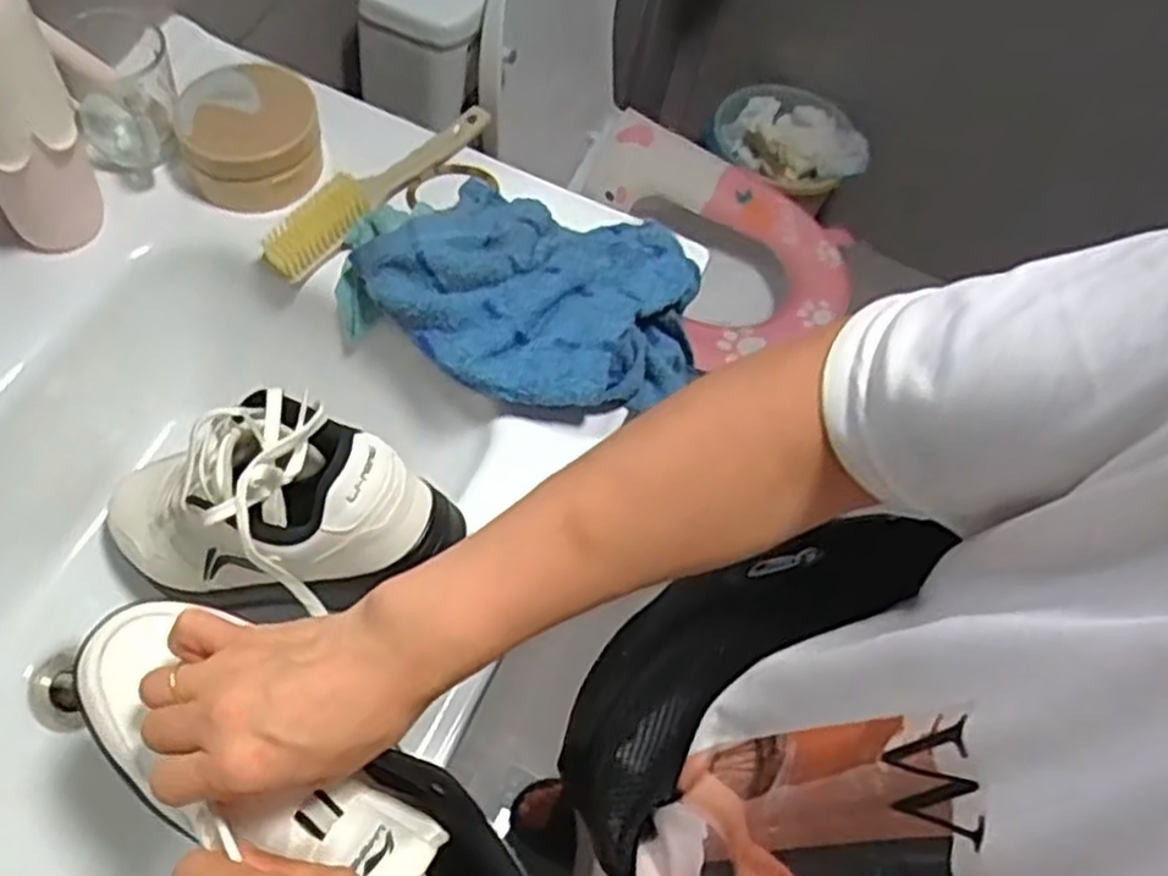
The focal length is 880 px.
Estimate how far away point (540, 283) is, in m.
0.590
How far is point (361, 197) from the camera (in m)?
0.662
